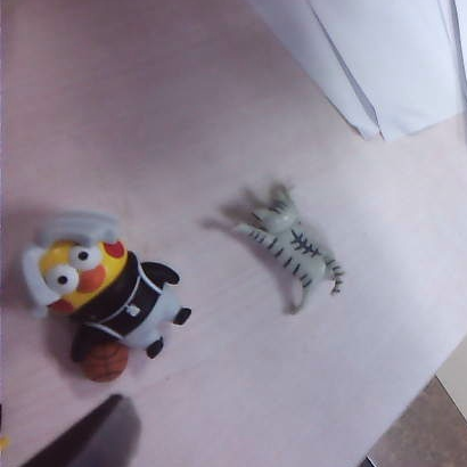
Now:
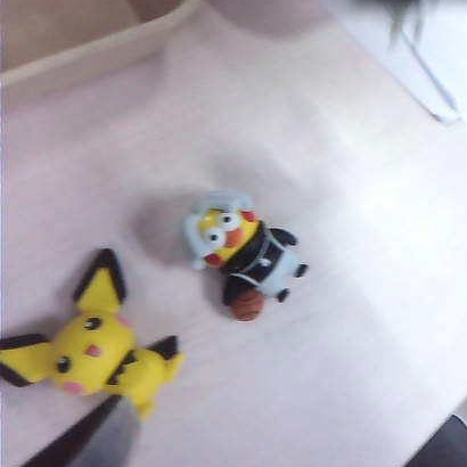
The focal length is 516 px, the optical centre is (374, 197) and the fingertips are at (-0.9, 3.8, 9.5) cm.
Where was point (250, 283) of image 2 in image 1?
[110, 335]
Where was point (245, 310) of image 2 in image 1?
[102, 370]
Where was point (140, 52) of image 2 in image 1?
out of view
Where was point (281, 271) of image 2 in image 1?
[155, 319]
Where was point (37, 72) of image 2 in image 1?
out of view
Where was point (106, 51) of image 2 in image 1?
out of view
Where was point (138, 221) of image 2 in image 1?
out of view
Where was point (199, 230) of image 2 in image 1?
[43, 270]
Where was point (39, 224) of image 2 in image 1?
out of view
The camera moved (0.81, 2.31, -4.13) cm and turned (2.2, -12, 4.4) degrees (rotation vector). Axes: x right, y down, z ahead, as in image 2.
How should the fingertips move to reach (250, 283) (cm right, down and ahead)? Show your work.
Match in image 1: (110, 335)
Lens distortion: small
With the camera's turn undone = (110, 335) rotated by (-2.2, 12, -4.4) degrees = (244, 360)
Disparity in y = 360 − 283 = 77 px
Pixels from centre = 360 − 197 = 163 px
Depth = (focal length × move down − pixels from centre × move ahead) / disparity = (516 × 2.31 − 163 × (-4.13)) / 77 = (1191.96 − (-673.19)) / 77 = 1865.15 / 77 = 24.2 cm
Right of the camera = (x − centre x) × depth / focal length = (250 − 374) × 24.2 / 516 = -5.8 cm
Down from the camera = (y − centre y) × depth / focal length = (283 − 197) × 24.2 / 516 = 4.0 cm
Offset = (right, down, depth) − fingertips = (-5.8, 4.0, 24.2) − (-0.9, 3.8, 9.5) = (-4.9, 0.2, 14.7) cm
Between the fingers? no
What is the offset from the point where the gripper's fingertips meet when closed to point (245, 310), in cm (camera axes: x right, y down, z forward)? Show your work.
Match in image 1: (102, 370)
Lens distortion: small
With the camera's turn undone = (102, 370) rotated by (-2.2, 12, -4.4) degrees = (239, 393)
Disparity in y = 393 − 310 = 83 px
Pixels from centre = 393 − 197 = 196 px
Depth = (focal length × move down − pixels from centre × move ahead) / disparity = (516 × 2.31 − 196 × (-4.13)) / 83 = (1191.96 − (-809.48)) / 83 = 2001.44 / 83 = 24.1 cm
Right of the camera = (x − centre x) × depth / focal length = (245 − 374) × 24.1 / 516 = -6.0 cm
Down from the camera = (y − centre y) × depth / focal length = (310 − 197) × 24.1 / 516 = 5.3 cm
Offset = (right, down, depth) − fingertips = (-6.0, 5.3, 24.1) − (-0.9, 3.8, 9.5) = (-5.1, 1.5, 14.6) cm
Between the fingers? no
